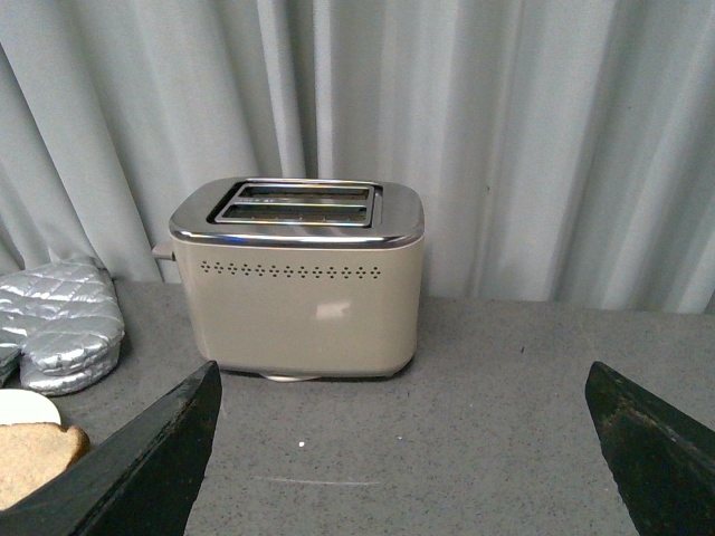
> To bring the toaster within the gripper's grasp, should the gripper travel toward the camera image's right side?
no
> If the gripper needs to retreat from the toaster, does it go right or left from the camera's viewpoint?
right
